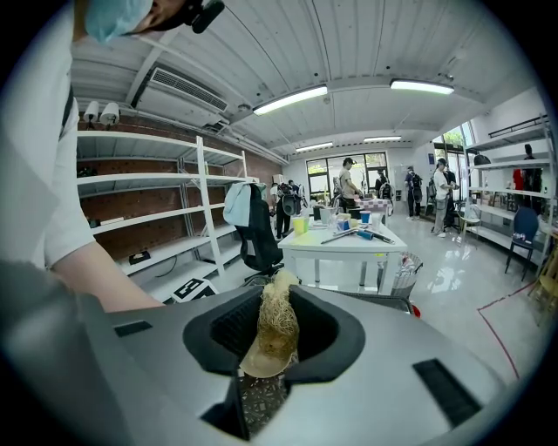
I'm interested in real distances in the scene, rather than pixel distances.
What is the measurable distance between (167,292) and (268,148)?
177.20 inches

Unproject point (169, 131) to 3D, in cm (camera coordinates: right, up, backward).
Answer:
(-177.4, 146.7, -155.8)

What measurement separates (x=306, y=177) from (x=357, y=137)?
242.1 centimetres

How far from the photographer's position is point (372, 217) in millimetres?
698

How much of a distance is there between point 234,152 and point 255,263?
2908 millimetres

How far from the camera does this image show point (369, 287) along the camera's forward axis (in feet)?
3.67

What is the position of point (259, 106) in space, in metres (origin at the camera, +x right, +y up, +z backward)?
(-0.280, 1.834, -1.713)

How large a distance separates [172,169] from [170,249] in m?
1.31

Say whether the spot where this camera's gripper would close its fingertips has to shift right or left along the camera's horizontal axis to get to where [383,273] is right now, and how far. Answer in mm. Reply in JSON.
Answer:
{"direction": "right", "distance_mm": 499}

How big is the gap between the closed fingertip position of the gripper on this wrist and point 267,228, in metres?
1.05

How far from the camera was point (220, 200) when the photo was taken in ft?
8.52

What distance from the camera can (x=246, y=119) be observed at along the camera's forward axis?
91.70 inches

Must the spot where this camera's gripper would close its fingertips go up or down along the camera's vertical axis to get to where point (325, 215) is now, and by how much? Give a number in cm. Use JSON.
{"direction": "up", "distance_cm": 8.8}

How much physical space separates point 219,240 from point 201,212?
65.9cm

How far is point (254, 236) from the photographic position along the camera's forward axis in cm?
120.2

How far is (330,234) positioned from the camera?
0.71m

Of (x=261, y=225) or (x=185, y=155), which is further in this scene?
(x=185, y=155)

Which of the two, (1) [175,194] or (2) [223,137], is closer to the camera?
(1) [175,194]

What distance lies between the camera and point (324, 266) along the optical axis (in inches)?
67.80

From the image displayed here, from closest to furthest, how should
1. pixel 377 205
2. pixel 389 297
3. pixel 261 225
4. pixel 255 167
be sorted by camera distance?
pixel 389 297 < pixel 261 225 < pixel 377 205 < pixel 255 167

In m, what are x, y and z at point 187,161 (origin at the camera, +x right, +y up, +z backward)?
(-1.538, 1.020, -1.907)

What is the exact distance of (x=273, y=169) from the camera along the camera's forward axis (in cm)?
499.9

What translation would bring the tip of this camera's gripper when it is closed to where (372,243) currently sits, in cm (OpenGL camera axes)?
(43.8, -5.1, -40.3)

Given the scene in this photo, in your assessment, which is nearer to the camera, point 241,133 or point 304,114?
point 304,114

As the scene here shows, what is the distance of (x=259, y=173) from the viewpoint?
13.476 feet

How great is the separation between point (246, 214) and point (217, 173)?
2000mm

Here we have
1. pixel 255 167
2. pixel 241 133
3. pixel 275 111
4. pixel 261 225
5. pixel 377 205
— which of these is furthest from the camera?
pixel 255 167
